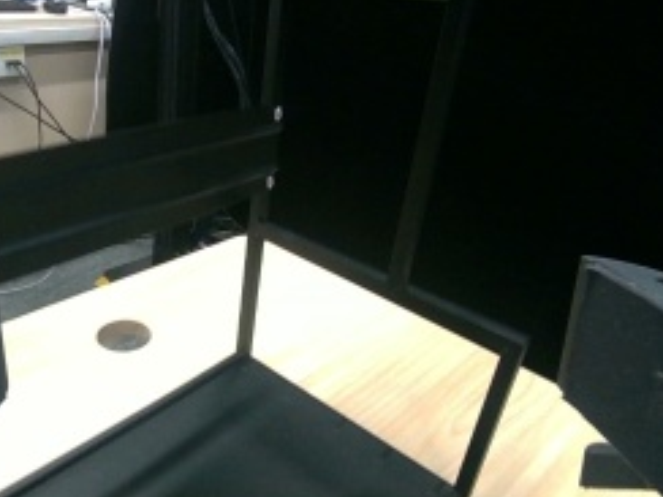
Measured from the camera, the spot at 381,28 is 126.2 centimetres away.
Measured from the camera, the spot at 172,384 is 48.4 centimetres away.
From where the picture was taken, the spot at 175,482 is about 38.6 centimetres away.
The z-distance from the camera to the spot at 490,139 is 114.2 centimetres.
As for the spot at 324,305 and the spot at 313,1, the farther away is the spot at 313,1.
